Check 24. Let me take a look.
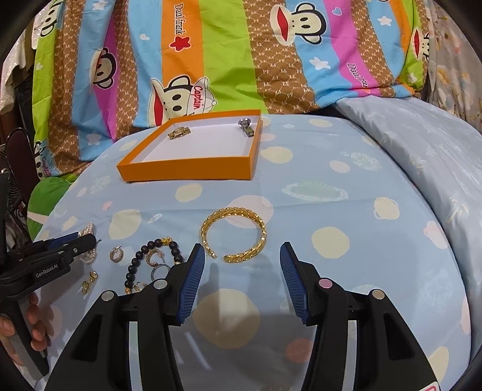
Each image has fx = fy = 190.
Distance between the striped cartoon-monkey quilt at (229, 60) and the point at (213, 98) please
5.1 in

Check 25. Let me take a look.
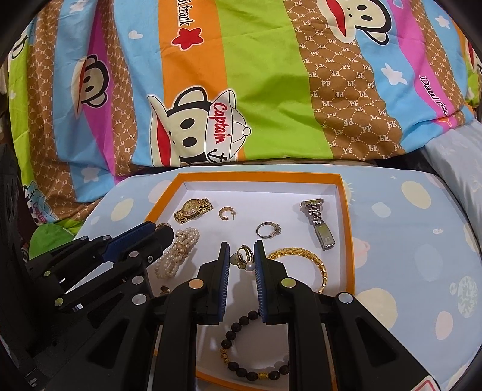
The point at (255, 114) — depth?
12.3 in

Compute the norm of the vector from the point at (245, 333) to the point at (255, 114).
12.9 in

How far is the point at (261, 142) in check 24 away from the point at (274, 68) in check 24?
12.2 in

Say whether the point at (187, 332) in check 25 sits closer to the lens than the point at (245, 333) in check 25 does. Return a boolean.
true

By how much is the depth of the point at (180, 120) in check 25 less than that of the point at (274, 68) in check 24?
4.1 in

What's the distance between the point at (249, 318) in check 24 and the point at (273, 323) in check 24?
0.7 in

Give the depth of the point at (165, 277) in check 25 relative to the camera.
6.6 in

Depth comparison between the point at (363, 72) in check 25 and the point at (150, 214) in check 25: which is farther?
the point at (363, 72) in check 25

